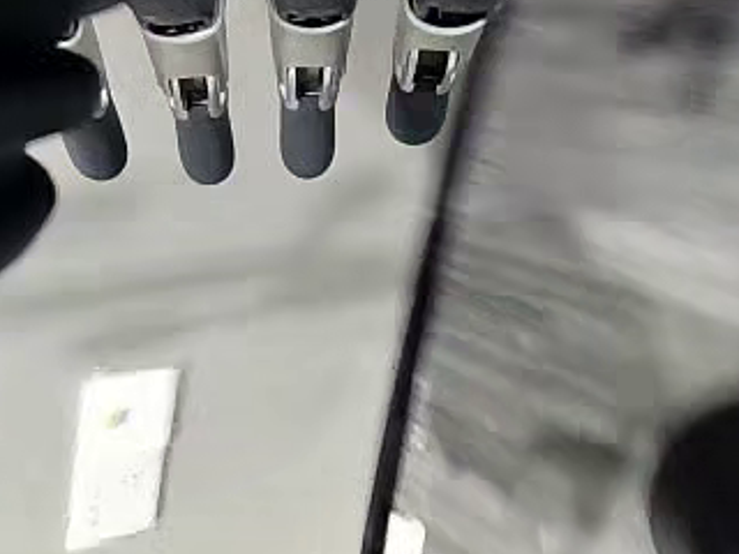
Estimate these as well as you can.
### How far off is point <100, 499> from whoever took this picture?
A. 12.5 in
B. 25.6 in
B

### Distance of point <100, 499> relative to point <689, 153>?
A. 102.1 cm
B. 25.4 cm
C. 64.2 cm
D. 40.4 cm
C

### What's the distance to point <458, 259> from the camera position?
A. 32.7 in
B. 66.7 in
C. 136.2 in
A

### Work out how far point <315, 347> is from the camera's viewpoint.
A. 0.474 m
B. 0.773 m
B

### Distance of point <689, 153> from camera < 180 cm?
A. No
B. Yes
B

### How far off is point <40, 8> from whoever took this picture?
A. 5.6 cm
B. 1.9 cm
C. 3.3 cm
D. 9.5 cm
A

